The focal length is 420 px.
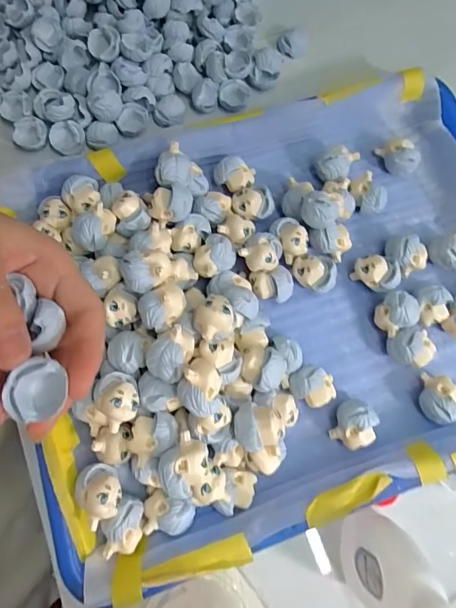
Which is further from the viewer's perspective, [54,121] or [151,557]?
[54,121]

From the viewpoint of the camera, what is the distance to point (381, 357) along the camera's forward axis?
0.30 m

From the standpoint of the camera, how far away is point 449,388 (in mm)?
280

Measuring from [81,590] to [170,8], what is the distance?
0.37 meters

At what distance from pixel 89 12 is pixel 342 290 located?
0.912 feet

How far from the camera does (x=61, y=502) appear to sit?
0.787 ft

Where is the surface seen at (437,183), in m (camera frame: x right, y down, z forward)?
(0.154, -0.091, 0.312)

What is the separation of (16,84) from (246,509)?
0.32 metres

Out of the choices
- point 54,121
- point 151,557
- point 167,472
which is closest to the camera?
point 167,472

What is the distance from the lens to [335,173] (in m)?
0.29

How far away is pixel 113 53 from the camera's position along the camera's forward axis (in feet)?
0.91

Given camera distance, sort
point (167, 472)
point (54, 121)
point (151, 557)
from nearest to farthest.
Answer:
point (167, 472) → point (151, 557) → point (54, 121)

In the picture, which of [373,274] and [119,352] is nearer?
[119,352]

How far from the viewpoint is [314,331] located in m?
0.29

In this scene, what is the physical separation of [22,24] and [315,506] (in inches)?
14.65

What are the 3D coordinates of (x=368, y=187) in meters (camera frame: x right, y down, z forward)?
(0.097, -0.084, 0.293)

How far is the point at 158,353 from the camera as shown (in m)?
0.23

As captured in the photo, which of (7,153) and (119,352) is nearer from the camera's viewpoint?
(119,352)

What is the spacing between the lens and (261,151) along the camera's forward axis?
0.30 m

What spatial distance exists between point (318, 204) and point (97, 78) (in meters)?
0.17

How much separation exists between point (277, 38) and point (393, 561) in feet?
1.17

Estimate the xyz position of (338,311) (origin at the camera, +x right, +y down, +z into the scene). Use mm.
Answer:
(73, 2, 294)

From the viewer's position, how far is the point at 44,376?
171mm
